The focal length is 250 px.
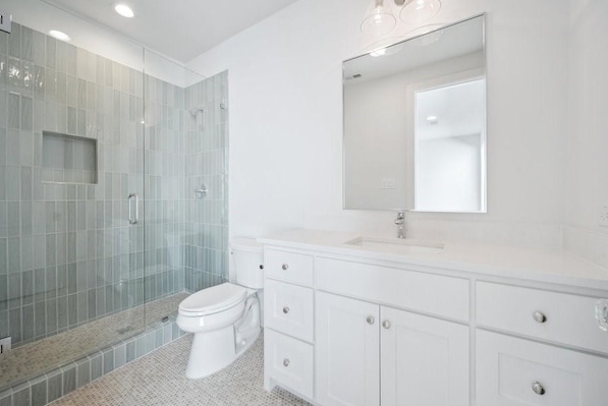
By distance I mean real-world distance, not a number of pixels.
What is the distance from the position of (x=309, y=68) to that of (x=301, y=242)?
132 centimetres

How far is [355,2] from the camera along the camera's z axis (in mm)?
1647

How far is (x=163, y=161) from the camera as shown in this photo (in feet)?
8.35

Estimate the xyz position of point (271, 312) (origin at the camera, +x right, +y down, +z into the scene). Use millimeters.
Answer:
(-184, 615, 1407)

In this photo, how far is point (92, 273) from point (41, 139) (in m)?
1.09

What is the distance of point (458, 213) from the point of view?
136 cm

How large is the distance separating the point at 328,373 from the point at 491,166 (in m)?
1.30

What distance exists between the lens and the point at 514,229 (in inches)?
48.5

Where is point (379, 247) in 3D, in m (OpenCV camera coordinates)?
(0.38, 0.23, 1.28)

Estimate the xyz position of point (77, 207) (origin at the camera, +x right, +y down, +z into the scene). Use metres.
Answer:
(-1.84, 0.03, 2.01)

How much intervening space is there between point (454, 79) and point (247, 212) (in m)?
1.73

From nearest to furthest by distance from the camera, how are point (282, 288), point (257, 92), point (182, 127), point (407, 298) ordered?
point (407, 298) → point (282, 288) → point (257, 92) → point (182, 127)

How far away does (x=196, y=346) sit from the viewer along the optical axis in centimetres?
160

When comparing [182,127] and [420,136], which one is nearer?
[420,136]

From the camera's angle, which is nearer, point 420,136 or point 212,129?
point 420,136

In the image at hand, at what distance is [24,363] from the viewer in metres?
1.49

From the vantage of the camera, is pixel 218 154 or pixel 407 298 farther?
pixel 218 154

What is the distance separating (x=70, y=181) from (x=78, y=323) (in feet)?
3.70

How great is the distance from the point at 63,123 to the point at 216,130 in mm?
1152

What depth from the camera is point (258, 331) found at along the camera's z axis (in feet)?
6.62

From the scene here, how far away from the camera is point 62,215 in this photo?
1.92 m

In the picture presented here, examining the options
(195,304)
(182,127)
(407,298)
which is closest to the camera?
(407,298)

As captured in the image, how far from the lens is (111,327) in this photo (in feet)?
6.34
